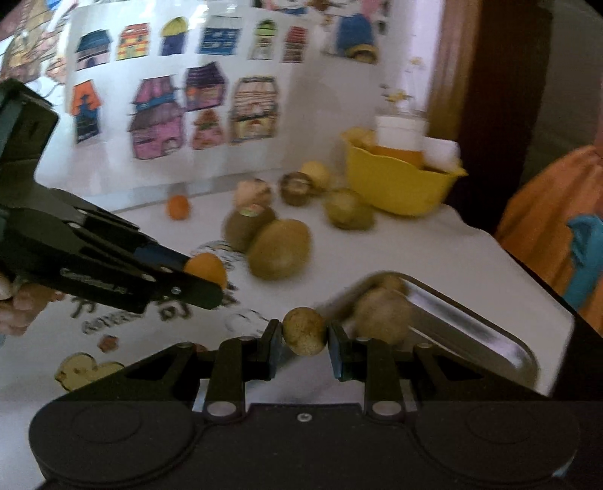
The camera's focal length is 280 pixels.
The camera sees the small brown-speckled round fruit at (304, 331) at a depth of 14.2 centimeters.
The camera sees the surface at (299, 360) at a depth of 21.0 centimeters.
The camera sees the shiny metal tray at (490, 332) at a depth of 22.4 centimeters.
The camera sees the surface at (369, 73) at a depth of 41.9 centimeters.
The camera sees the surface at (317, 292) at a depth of 27.5 centimeters.
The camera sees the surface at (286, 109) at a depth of 38.8 centimeters.
